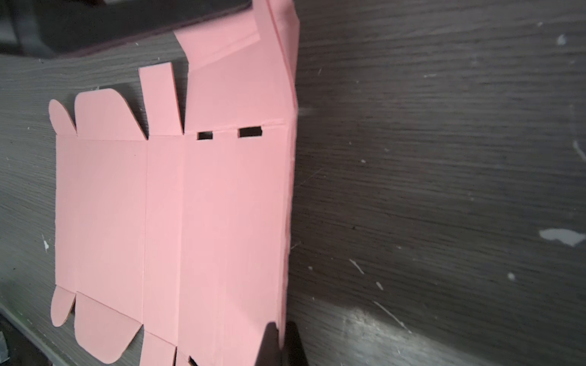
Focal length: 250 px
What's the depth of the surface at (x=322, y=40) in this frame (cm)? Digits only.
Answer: 13.7
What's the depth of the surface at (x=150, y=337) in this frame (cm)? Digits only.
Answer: 16.9
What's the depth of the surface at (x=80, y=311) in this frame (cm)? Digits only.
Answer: 21.6
